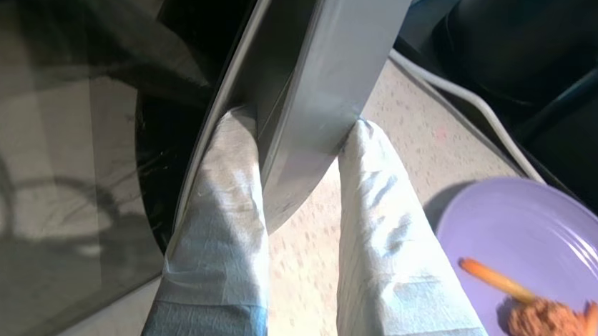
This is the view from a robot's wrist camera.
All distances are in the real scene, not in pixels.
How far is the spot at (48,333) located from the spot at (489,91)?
Approx. 0.43 m.
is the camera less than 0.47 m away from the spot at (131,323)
Yes.
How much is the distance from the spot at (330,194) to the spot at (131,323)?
Approx. 0.16 m.
